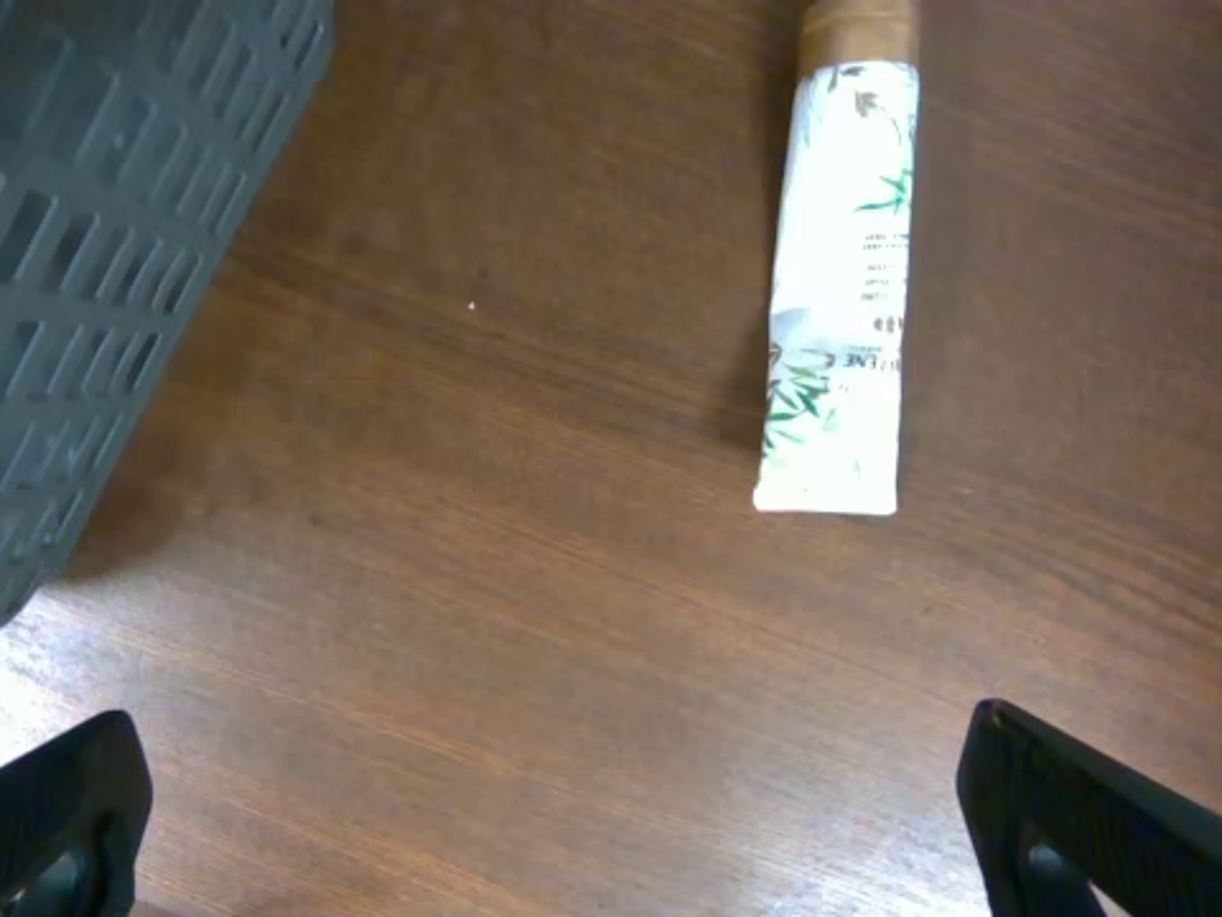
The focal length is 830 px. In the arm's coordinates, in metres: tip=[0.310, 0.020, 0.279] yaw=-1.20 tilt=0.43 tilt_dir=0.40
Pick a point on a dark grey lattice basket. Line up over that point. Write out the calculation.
Dark grey lattice basket: pixel (11, 151)
Going straight down, the gripper lands at: (567, 517)
Offset right in the image ≈ -0.135 m
Offset up in the image ≈ 0.105 m
Image right, in the arm's axes = (cos(yaw), sin(yaw)) = (cos(-1.20), sin(-1.20)) = (0.362, -0.932)
Image up, in the arm's axes = (-sin(yaw), cos(yaw)) = (0.932, 0.362)
Move = offset right × image right + offset up × image up = -0.135 × (0.362, -0.932) + 0.105 × (0.932, 0.362) = (0.049, 0.164) m
Goal = tip + move = (0.310, 0.020) + (0.049, 0.164) = (0.359, 0.184) m
Distance to move = √(0.049² + 0.164²) = 0.171 m
Lined up to begin with (within 0.02 m)? 0.171 ≥ 0.02, so no
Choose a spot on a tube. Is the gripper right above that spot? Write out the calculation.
Tube: pixel (849, 177)
Going straight down, the gripper lands at: (567, 517)
Offset right in the image ≈ 0.111 m
Offset up in the image ≈ 0.142 m
Image right, in the arm's axes = (cos(yaw), sin(yaw)) = (cos(-1.20), sin(-1.20)) = (0.362, -0.932)
Image up, in the arm's axes = (-sin(yaw), cos(yaw)) = (0.932, 0.362)
Move = offset right × image right + offset up × image up = 0.111 × (0.362, -0.932) + 0.142 × (0.932, 0.362) = (0.173, -0.052) m
Goal = tip + move = (0.310, 0.020) + (0.173, -0.052) = (0.483, -0.032) m
Distance to move = √(0.173² + (-0.052)²) = 0.181 m
Lined up (within 0.02 m)? 0.181 ≥ 0.02, so no
